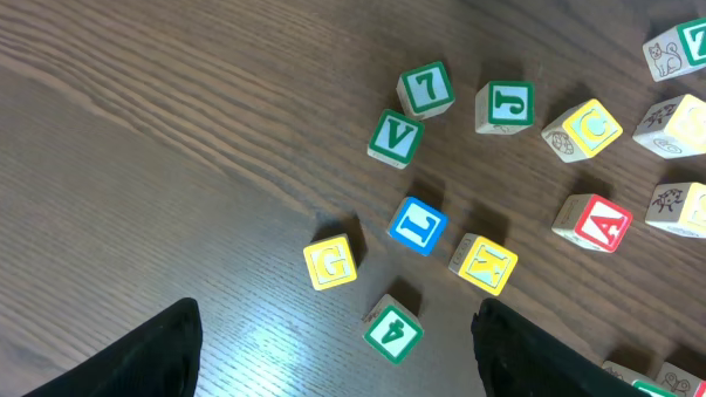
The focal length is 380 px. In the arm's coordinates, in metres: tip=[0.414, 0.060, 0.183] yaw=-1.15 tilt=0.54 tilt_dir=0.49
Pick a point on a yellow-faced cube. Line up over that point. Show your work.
Yellow-faced cube: pixel (329, 260)
Where the gripper would land: (340, 257)
Gap right in the image ≈ -0.008 m
Gap up in the image ≈ -0.002 m
Image right, in the arm's axes = (cos(yaw), sin(yaw)) = (cos(-1.15), sin(-1.15)) = (0.408, -0.913)
Image up, in the arm's axes = (-sin(yaw), cos(yaw)) = (0.913, 0.408)
Move = gap right × image right + gap up × image up = -0.008 × (0.408, -0.913) + (-0.002) × (0.913, 0.408) = (-0.005, 0.006) m
Goal = tip + move = (0.414, 0.060) + (-0.005, 0.006) = (0.409, 0.066) m
Length of the move = √((-0.005)² + 0.006²) = 0.008 m
Lined up before moving (within 0.02 m)? 0.008 < 0.02, so yes
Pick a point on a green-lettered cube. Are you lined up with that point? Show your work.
Green-lettered cube: pixel (395, 141)
Where the gripper would land: (340, 257)
Gap right in the image ≈ 0.035 m
Gap up in the image ≈ 0.078 m
Image right, in the arm's axes = (cos(yaw), sin(yaw)) = (cos(-1.15), sin(-1.15)) = (0.408, -0.913)
Image up, in the arm's axes = (-sin(yaw), cos(yaw)) = (0.913, 0.408)
Move = gap right × image right + gap up × image up = 0.035 × (0.408, -0.913) + 0.078 × (0.913, 0.408) = (0.085, 0.000) m
Goal = tip + move = (0.414, 0.060) + (0.085, 0.000) = (0.499, 0.060) m
Length of the move = √(0.085² + 0.000²) = 0.085 m
Lined up (within 0.02 m)? 0.085 ≥ 0.02, so no
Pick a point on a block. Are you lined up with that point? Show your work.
Block: pixel (584, 129)
Where the gripper would land: (340, 257)
Gap right in the image ≈ 0.160 m
Gap up in the image ≈ 0.086 m
Image right, in the arm's axes = (cos(yaw), sin(yaw)) = (cos(-1.15), sin(-1.15)) = (0.408, -0.913)
Image up, in the arm's axes = (-sin(yaw), cos(yaw)) = (0.913, 0.408)
Move = gap right × image right + gap up × image up = 0.160 × (0.408, -0.913) + 0.086 × (0.913, 0.408) = (0.144, -0.111) m
Goal = tip + move = (0.414, 0.060) + (0.144, -0.111) = (0.558, -0.051) m
Length of the move = √(0.144² + (-0.111)²) = 0.182 m
Lined up (within 0.02 m)? 0.182 ≥ 0.02, so no
